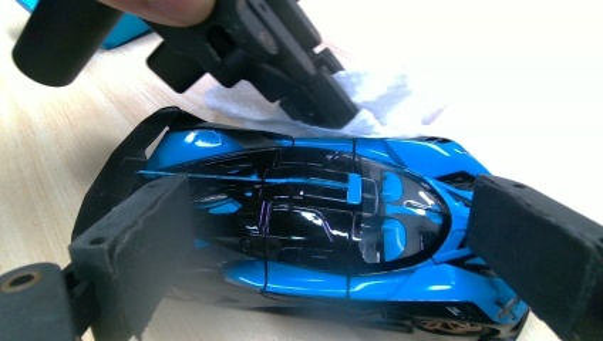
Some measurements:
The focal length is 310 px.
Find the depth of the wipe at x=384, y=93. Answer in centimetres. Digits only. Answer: 12.5
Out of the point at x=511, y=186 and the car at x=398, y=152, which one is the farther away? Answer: car at x=398, y=152
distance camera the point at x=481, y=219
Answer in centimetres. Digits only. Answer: 8.0
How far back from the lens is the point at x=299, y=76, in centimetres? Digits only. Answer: 10.5
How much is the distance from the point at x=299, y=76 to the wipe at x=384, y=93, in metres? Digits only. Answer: 0.039
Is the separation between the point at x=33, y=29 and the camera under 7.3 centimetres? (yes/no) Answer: no
